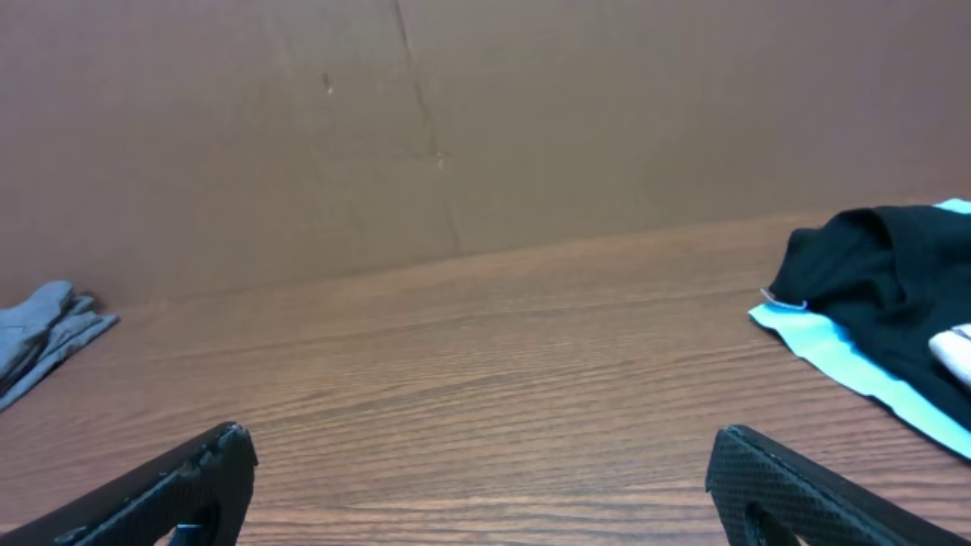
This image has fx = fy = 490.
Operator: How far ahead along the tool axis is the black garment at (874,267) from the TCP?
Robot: 266mm
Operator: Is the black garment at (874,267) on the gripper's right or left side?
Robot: Right
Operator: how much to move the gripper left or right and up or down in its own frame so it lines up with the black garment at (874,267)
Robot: Right by 295mm / down by 79mm
